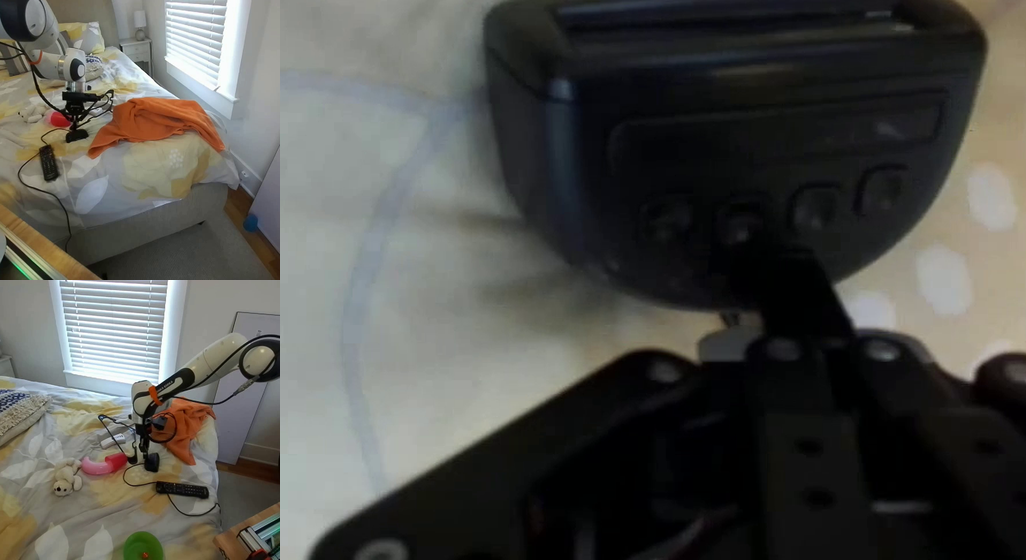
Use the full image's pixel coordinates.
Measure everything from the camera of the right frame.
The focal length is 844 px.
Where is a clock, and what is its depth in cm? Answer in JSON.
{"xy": [735, 137], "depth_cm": 14.5}
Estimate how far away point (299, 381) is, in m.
0.165
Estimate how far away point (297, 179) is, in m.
0.158
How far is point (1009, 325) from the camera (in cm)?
21.3
